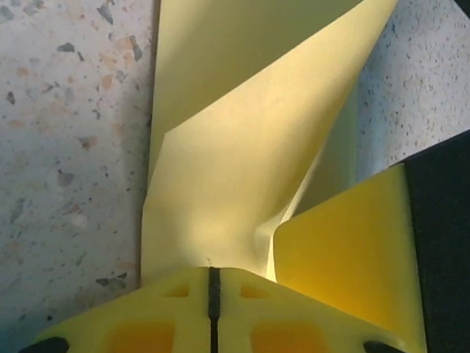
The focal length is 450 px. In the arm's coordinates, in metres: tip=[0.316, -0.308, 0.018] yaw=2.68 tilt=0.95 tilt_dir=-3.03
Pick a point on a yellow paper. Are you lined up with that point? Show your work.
Yellow paper: pixel (256, 73)
Where the gripper would land if it went straight down: (187, 283)
Gap right in the image ≈ 0.013 m
Gap up in the image ≈ 0.046 m
Image right, in the arm's axes = (cos(yaw), sin(yaw)) = (cos(2.68), sin(2.68)) = (-0.895, 0.445)
Image up, in the arm's axes = (-sin(yaw), cos(yaw)) = (-0.445, -0.895)
Move = gap right · image right + gap up · image up = 0.013 · (-0.895, 0.445) + 0.046 · (-0.445, -0.895) = (-0.032, -0.035) m
Goal = tip + move = (0.316, -0.308) + (-0.032, -0.035) = (0.284, -0.343) m
Distance to move = √((-0.032)² + (-0.035)²) = 0.047 m
Lined up (within 0.02 m)? 0.047 ≥ 0.02, so no
